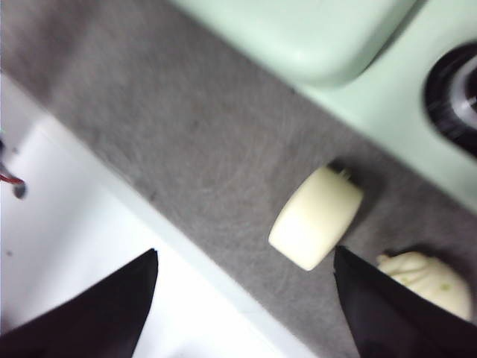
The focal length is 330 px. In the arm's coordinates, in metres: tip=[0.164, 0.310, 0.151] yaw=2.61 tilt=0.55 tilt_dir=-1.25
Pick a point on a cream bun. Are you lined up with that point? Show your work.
Cream bun: pixel (314, 216)
Going straight down, the gripper lands at: (305, 226)
Error right in the picture ≈ 0.006 m
Error up in the picture ≈ 0.006 m
Picture right, in the arm's axes = (cos(yaw), sin(yaw)) = (cos(2.61), sin(2.61)) = (-0.862, 0.507)
Picture up, in the arm's axes = (-sin(yaw), cos(yaw)) = (-0.507, -0.862)
Move = error right * picture right + error up * picture up = 0.006 * (-0.862, 0.507) + 0.006 * (-0.507, -0.862) = (-0.008, -0.002) m
New position = tip + move = (0.164, 0.310) + (-0.008, -0.002) = (0.156, 0.308) m
Length of the move = sqrt((-0.008)^2 + (-0.002)^2) = 0.008 m
Lined up (within 0.02 m)? 0.008 < 0.02, so yes
